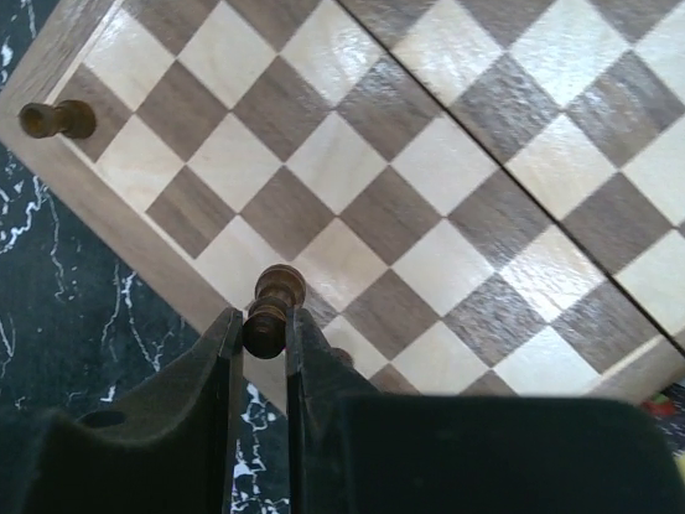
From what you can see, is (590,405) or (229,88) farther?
(229,88)

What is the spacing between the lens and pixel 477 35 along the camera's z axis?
7.90 inches

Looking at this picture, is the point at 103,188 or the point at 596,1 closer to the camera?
the point at 596,1

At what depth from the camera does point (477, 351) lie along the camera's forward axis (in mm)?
232

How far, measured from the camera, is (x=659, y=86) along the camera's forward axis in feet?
0.66

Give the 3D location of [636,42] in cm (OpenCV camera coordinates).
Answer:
(10.2, -7.5, 19.7)

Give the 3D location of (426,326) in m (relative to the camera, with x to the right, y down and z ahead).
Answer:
(0.035, 0.029, 0.231)

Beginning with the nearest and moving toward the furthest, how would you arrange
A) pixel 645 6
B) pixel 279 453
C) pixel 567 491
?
pixel 567 491, pixel 645 6, pixel 279 453

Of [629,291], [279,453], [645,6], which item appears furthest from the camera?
[279,453]

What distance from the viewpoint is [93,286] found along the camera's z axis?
27.0cm

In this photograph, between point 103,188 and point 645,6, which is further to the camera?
point 103,188

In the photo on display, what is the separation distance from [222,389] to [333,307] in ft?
0.46

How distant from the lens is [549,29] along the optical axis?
0.651 ft

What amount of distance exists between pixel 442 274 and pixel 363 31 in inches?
3.94

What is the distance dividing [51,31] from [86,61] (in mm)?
19

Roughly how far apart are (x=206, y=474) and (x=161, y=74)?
18.3cm

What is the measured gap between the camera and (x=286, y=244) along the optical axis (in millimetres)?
228

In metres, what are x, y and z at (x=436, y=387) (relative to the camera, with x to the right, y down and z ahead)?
(0.040, 0.056, 0.238)

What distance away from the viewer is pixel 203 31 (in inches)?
8.21

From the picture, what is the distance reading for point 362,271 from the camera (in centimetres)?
22.8

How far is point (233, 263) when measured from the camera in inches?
9.16

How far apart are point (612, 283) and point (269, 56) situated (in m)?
0.16

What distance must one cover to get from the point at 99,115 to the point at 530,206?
0.18 m
